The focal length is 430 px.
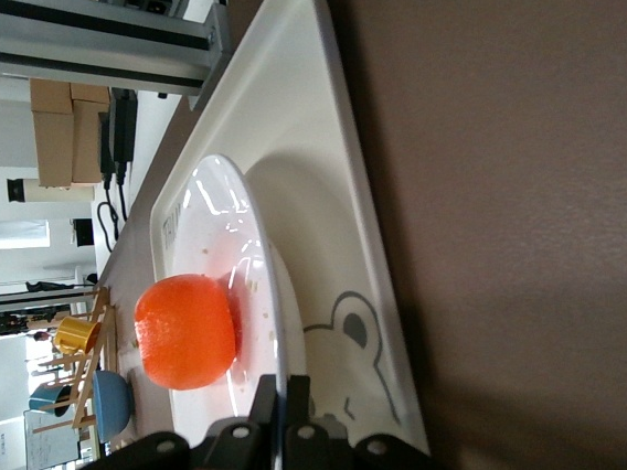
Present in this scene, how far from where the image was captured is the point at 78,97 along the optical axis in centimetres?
78.9

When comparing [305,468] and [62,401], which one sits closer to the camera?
[305,468]

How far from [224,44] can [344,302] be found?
0.666 feet

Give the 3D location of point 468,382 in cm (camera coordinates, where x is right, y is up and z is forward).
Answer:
(5.0, -4.8, 13.7)

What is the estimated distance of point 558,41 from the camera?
0.359ft

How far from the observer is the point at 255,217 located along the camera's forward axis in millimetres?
172

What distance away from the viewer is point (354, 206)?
0.16 m

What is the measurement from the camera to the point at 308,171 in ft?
0.69

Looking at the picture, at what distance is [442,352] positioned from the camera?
0.15 m

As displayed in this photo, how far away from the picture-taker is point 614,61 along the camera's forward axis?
0.325 ft

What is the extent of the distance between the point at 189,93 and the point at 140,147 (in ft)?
1.04

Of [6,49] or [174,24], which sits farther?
[174,24]

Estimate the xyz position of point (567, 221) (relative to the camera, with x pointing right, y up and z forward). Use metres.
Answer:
(0.065, 0.004, 0.109)

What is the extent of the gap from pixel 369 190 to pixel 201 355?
146 mm

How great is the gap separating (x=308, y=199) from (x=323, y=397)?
0.320ft

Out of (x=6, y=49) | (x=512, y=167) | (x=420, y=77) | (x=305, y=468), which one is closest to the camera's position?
(x=305, y=468)

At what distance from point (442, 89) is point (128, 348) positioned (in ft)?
2.61

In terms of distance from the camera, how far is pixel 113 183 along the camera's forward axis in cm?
89.0

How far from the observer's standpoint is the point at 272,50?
23.7cm

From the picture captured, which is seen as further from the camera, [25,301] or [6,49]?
[25,301]

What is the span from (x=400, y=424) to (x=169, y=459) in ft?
0.30

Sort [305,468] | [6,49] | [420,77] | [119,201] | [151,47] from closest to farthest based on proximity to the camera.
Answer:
1. [305,468]
2. [420,77]
3. [6,49]
4. [151,47]
5. [119,201]

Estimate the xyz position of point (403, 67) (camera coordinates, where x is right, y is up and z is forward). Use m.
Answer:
(0.033, 0.061, 0.156)
